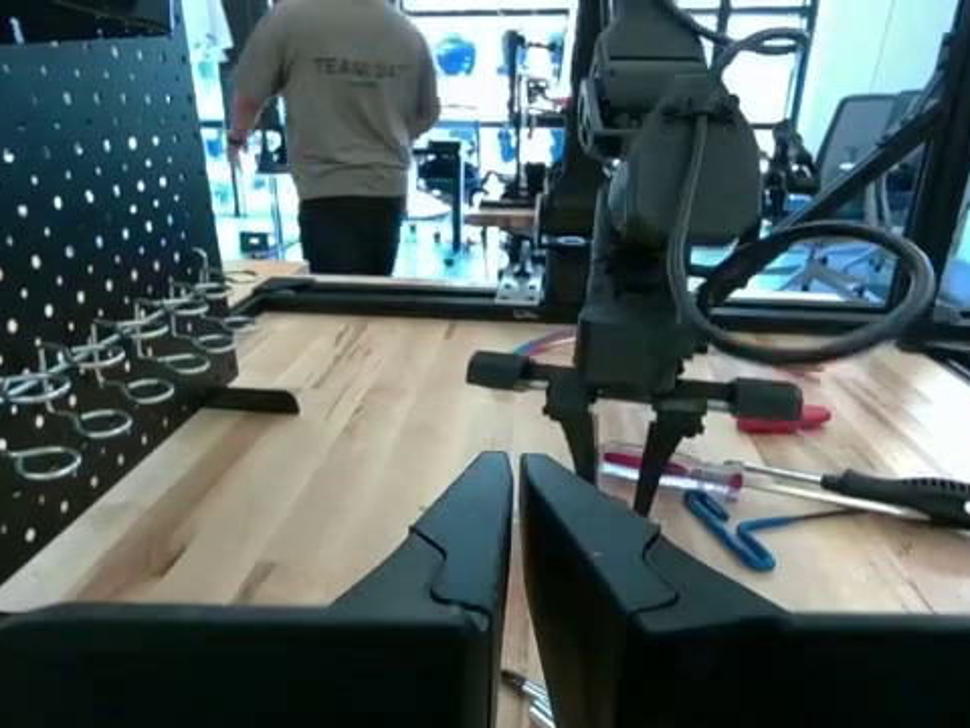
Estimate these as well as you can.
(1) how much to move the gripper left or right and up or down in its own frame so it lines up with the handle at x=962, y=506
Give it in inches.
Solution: 11.8 right / 6.2 down
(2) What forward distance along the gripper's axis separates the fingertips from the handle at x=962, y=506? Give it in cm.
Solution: 25.0
